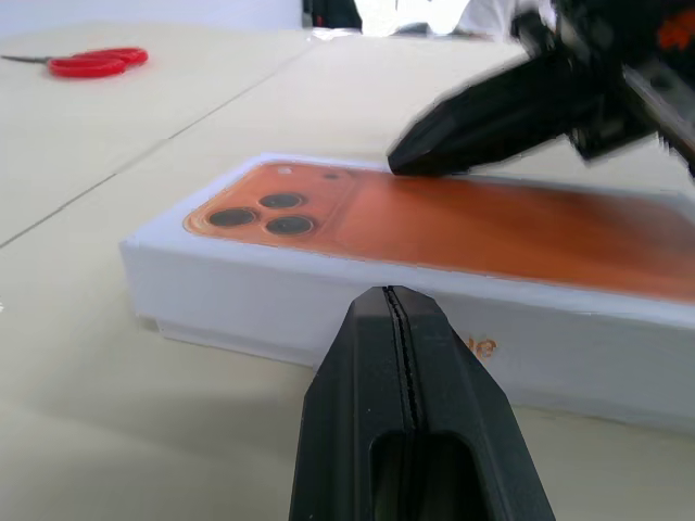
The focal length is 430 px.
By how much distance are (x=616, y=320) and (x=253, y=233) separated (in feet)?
0.318

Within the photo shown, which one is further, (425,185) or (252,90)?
(252,90)

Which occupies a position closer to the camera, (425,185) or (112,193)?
(425,185)

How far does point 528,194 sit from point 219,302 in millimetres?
111

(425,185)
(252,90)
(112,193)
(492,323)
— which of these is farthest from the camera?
(252,90)

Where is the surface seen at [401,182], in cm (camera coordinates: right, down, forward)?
(2.0, -3.0, 16.3)

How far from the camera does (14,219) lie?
0.669ft

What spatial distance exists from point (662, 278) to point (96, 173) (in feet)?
0.888

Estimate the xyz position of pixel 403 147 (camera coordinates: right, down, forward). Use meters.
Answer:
(0.022, -0.046, 0.169)

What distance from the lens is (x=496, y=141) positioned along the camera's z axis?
155 millimetres

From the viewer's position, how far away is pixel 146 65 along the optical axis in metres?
0.459

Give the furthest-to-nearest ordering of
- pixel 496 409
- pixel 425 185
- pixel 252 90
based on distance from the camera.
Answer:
pixel 252 90 > pixel 425 185 > pixel 496 409

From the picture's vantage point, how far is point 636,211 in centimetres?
14.4

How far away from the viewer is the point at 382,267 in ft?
0.363

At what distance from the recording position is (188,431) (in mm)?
113

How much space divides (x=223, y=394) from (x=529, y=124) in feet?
0.441

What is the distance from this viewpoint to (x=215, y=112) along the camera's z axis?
13.03 inches

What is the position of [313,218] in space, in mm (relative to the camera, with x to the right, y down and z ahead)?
(-11, -14, 137)

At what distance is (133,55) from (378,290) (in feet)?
1.539

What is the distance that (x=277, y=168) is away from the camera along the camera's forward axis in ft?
0.576

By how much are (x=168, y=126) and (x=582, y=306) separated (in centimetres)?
29.8

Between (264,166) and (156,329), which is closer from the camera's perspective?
(156,329)

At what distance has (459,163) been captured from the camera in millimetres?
165
